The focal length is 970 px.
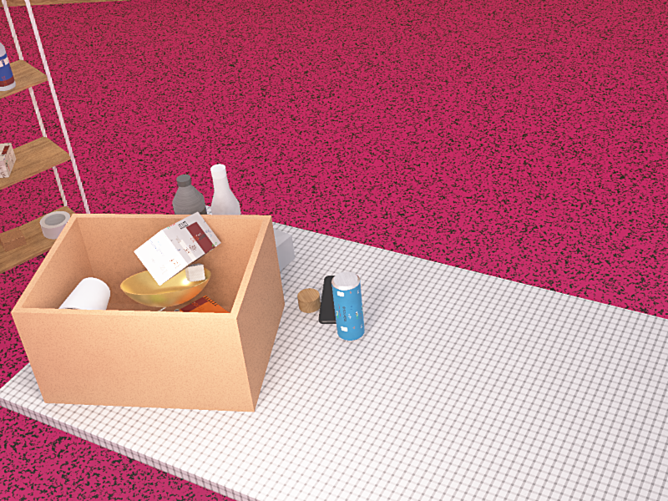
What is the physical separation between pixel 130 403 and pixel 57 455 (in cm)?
102.5

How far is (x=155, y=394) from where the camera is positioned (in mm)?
1735

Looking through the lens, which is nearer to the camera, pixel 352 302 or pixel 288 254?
pixel 352 302

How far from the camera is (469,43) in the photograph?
4.55m

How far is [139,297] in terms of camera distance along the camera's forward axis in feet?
5.74

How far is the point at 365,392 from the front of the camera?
1.74 m

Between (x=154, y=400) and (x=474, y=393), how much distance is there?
0.57m

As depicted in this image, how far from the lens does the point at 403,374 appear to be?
5.804ft

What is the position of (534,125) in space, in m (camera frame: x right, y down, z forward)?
(0.806, -0.501, 3.877)

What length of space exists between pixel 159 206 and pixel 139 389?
1.98 meters

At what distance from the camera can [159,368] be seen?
1693 millimetres

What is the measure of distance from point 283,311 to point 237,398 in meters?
0.28

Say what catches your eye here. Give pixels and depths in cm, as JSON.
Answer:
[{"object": "block", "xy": [194, 272], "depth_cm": 181.8}, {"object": "cylinder", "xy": [309, 301], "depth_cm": 192.0}]

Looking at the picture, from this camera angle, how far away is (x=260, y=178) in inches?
147.19

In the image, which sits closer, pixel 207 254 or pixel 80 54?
pixel 207 254

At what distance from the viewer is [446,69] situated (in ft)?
14.26

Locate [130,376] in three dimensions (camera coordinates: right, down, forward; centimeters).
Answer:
(-36.1, 22.3, 171.5)

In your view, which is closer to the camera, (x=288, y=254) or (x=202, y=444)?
(x=202, y=444)
